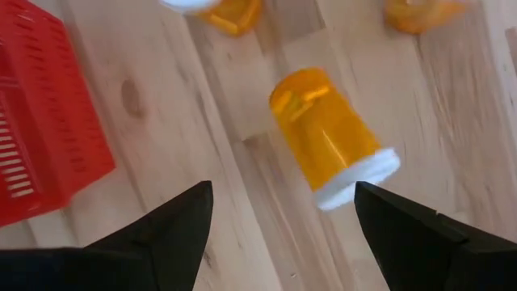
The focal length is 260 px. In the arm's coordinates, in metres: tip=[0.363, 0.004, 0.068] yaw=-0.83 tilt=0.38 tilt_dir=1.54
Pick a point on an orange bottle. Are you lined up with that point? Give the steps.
Orange bottle: at (342, 157)
Going straight down, the gripper lands at: (306, 163)
Offset right in the picture ≈ 0.022 m
Offset up in the picture ≈ 0.012 m
Picture right, in the arm's axes = (cos(yaw), sin(yaw)) = (cos(-0.83), sin(-0.83)) = (0.675, -0.738)
Picture up, in the arm's axes = (-sin(yaw), cos(yaw)) = (0.738, 0.675)
Move = offset right · picture right + offset up · picture up = 0.022 · (0.675, -0.738) + 0.012 · (0.738, 0.675) = (0.024, -0.008) m
New position = tip + move = (0.363, 0.004) + (0.024, -0.008) = (0.387, -0.004) m
Distance to move = √(0.024² + (-0.008)²) = 0.025 m
Lined up (within 0.02 m)? 0.025 ≥ 0.02, so no
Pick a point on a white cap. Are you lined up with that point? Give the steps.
White cap: at (372, 170)
Going straight down, the gripper lands at: (306, 163)
Offset right in the picture ≈ 0.036 m
Offset up in the picture ≈ 0.007 m, ignoring height (the point only appears below the landing spot because of the viewpoint)
Picture right, in the arm's axes = (cos(yaw), sin(yaw)) = (cos(-0.83), sin(-0.83)) = (0.675, -0.738)
Picture up, in the arm's axes = (-sin(yaw), cos(yaw)) = (0.738, 0.675)
Move = offset right · picture right + offset up · picture up = 0.036 · (0.675, -0.738) + 0.007 · (0.738, 0.675) = (0.029, -0.022) m
New position = tip + move = (0.363, 0.004) + (0.029, -0.022) = (0.392, -0.018) m
Distance to move = √(0.029² + (-0.022)²) = 0.036 m
Lined up (within 0.02 m)? 0.036 ≥ 0.02, so no
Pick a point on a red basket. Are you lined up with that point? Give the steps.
Red basket: at (56, 158)
Going straight down, the gripper lands at: (306, 163)
Offset right in the picture ≈ -0.146 m
Offset up in the picture ≈ 0.005 m
Picture right, in the arm's axes = (cos(yaw), sin(yaw)) = (cos(-0.83), sin(-0.83)) = (0.675, -0.738)
Picture up, in the arm's axes = (-sin(yaw), cos(yaw)) = (0.738, 0.675)
Move = offset right · picture right + offset up · picture up = -0.146 · (0.675, -0.738) + 0.005 · (0.738, 0.675) = (-0.095, 0.111) m
New position = tip + move = (0.363, 0.004) + (-0.095, 0.111) = (0.268, 0.115) m
Distance to move = √((-0.095)² + 0.111²) = 0.146 m
Lined up (within 0.02 m)? 0.146 ≥ 0.02, so no
